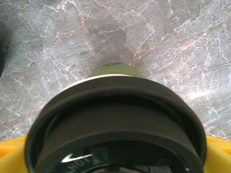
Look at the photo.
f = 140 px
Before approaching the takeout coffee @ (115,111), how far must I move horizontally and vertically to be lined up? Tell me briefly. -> Shift it 0.1cm to the left and 4.2cm up.
